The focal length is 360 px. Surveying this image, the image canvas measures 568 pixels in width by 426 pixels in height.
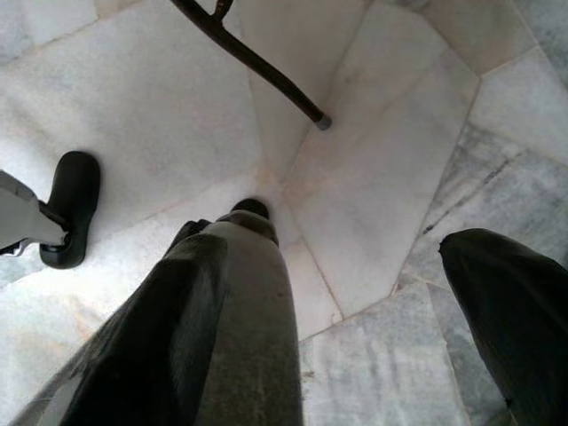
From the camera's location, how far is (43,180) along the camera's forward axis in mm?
588

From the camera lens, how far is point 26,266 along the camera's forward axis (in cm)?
59.3

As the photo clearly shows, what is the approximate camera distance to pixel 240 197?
0.61 m

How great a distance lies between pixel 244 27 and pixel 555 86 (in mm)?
547

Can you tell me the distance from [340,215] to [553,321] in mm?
553

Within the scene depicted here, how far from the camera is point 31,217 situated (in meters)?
0.43

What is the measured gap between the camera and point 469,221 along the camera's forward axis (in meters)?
0.62

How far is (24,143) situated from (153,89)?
0.23 meters

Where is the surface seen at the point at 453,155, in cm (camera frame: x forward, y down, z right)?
(61.9, -8.9, 29.4)

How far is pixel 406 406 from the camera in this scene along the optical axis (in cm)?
65.5

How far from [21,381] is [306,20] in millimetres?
779

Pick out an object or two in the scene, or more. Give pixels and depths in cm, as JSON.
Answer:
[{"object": "floor", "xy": [160, 98], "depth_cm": 58.8}]

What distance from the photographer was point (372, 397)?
649 millimetres

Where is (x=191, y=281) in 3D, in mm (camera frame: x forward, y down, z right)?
(72, 15, -19)

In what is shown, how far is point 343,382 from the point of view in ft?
2.11
